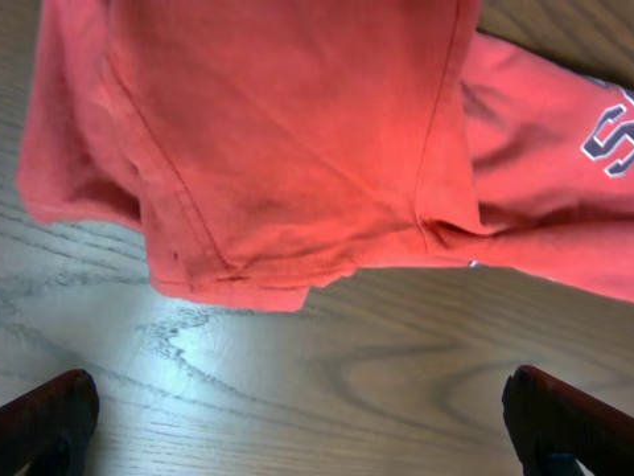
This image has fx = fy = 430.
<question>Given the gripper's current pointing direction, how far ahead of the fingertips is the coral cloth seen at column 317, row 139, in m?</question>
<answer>The coral cloth seen at column 317, row 139 lies ahead of the gripper tips, along the gripper axis, by 0.125 m.</answer>
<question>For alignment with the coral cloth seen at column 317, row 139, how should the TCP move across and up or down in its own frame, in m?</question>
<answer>To line the gripper up with the coral cloth seen at column 317, row 139 in its own frame, it should move 0.008 m to the right and 0.027 m up.</answer>
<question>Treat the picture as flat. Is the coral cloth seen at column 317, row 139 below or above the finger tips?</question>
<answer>The coral cloth seen at column 317, row 139 appears above the finger tips in the picture.</answer>
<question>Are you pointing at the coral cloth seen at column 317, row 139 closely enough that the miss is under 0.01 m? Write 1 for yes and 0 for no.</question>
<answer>0</answer>
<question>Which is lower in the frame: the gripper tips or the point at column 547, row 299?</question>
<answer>In the frame, the gripper tips appear lower than the point at column 547, row 299.</answer>
